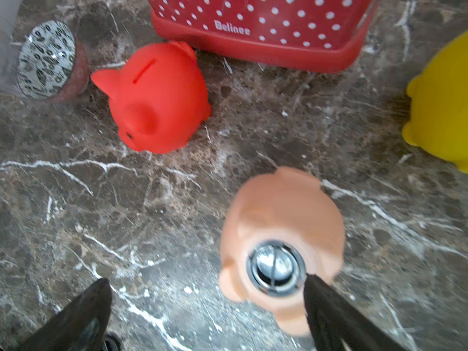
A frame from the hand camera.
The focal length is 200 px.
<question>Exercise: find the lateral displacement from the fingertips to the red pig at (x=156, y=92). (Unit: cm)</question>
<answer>Left: 5.2 centimetres</answer>
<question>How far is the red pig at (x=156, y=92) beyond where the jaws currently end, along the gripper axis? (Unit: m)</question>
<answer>Approx. 0.144 metres</answer>
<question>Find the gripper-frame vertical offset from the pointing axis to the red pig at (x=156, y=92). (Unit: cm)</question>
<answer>Up: 6.9 centimetres</answer>
